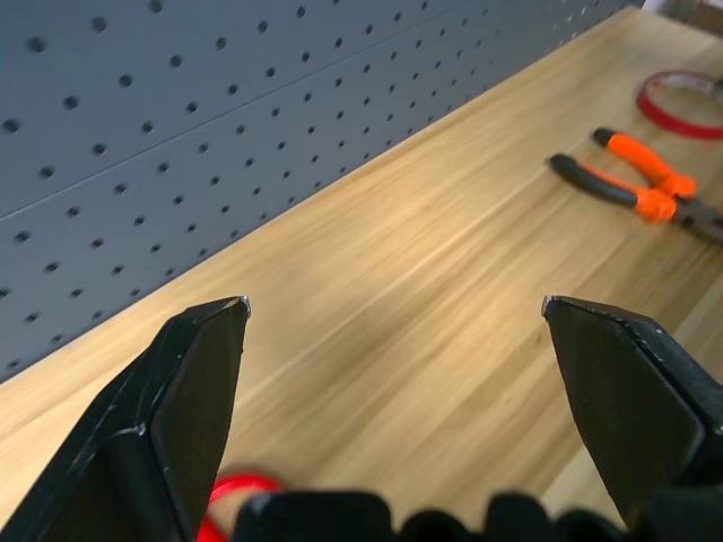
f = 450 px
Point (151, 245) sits 0.274 m from the camera.
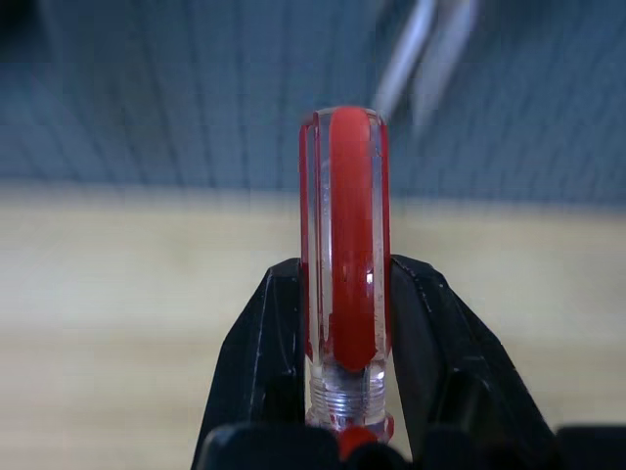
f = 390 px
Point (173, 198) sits 0.309 m from the camera.
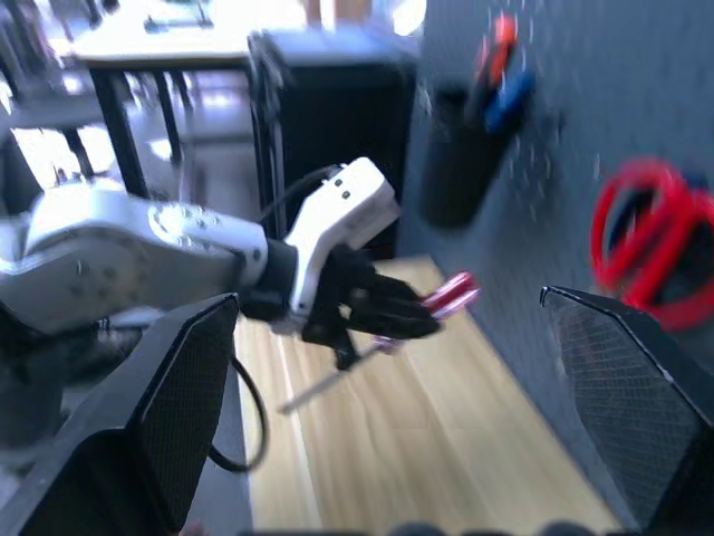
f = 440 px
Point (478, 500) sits 0.367 m from the camera.
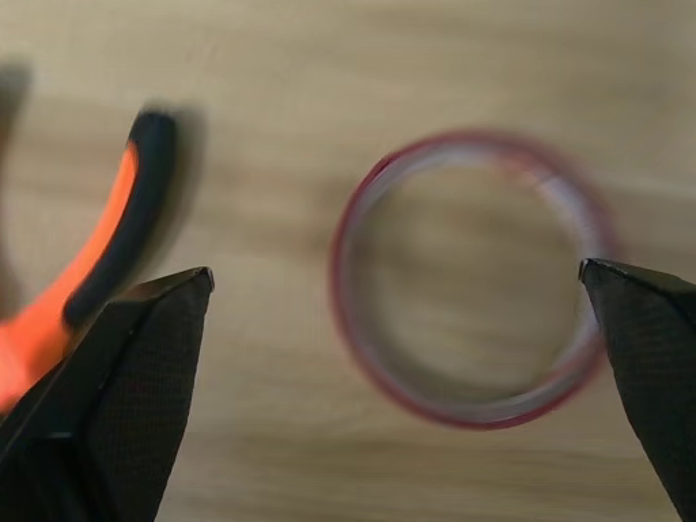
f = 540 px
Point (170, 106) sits 0.178 m from the camera.
